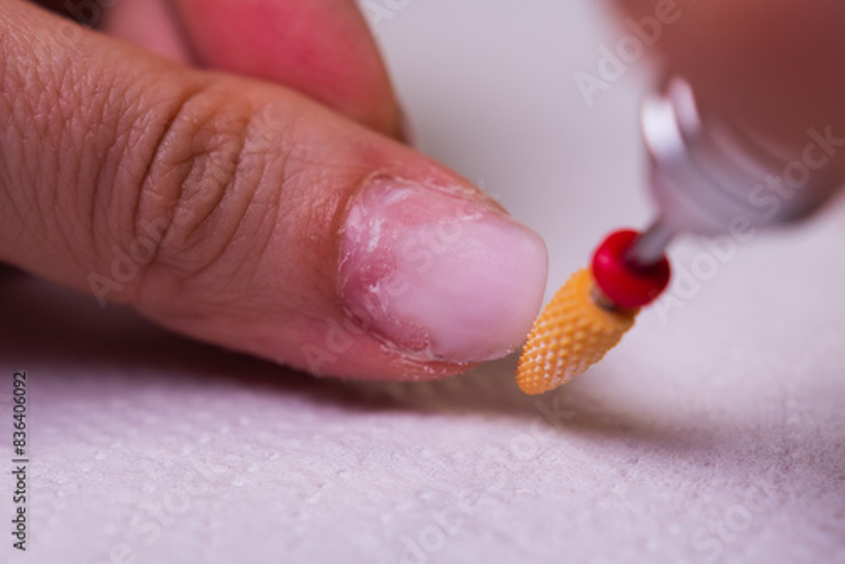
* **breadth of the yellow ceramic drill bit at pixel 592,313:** 0.6cm
